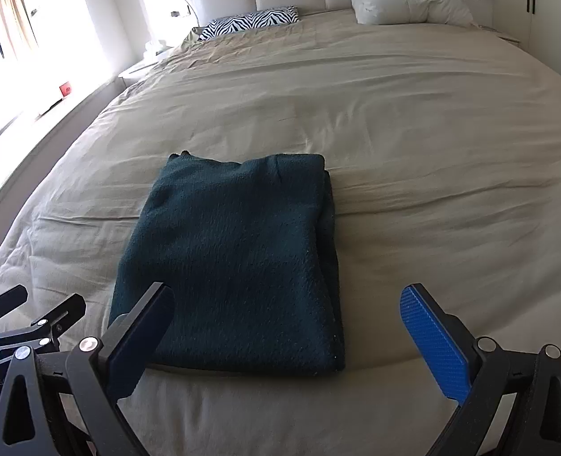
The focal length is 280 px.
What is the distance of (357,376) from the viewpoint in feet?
0.722

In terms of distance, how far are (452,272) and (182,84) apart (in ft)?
3.213

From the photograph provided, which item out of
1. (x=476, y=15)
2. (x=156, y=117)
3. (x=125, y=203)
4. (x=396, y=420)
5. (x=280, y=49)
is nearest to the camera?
(x=396, y=420)

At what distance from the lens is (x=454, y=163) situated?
383 millimetres

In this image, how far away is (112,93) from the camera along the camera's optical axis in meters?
1.604

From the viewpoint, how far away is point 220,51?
43.58 inches

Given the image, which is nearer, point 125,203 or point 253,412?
point 253,412

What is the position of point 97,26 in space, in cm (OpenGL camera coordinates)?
(-145.4, 151.9, -134.8)

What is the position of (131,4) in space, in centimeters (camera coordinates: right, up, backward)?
(-127.1, 182.1, -146.1)

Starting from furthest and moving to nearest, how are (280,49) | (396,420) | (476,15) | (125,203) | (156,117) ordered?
1. (476,15)
2. (280,49)
3. (156,117)
4. (125,203)
5. (396,420)

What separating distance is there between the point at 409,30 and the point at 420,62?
0.488 metres

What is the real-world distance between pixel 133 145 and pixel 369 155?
57.3 centimetres

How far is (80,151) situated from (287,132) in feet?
2.247

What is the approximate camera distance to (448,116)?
0.485 meters

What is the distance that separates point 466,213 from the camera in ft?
1.055

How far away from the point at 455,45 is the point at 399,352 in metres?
1.183

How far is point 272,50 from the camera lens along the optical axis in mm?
958

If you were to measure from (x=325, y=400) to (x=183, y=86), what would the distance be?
986 mm

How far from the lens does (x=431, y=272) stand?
0.272 m

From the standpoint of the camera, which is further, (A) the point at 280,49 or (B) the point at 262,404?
(A) the point at 280,49

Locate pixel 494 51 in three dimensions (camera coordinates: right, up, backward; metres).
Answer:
(0.925, 0.734, -0.721)

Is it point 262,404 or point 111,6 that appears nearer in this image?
point 262,404

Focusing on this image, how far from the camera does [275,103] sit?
60.6cm
